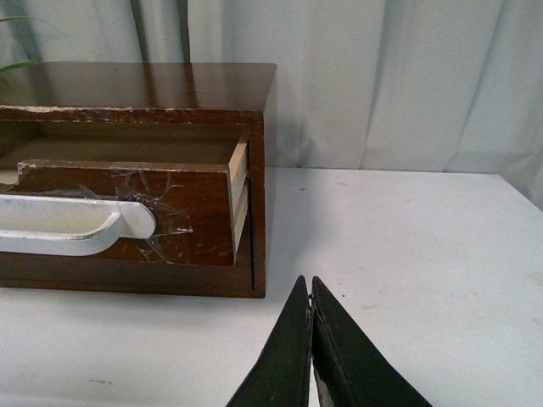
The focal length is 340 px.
the pulled-out drawer at pixel x=183, y=170 ahead of fingertips along the gripper's pointing direction = 4.5 inches
required lateral move for the pulled-out drawer at pixel x=183, y=170 = left
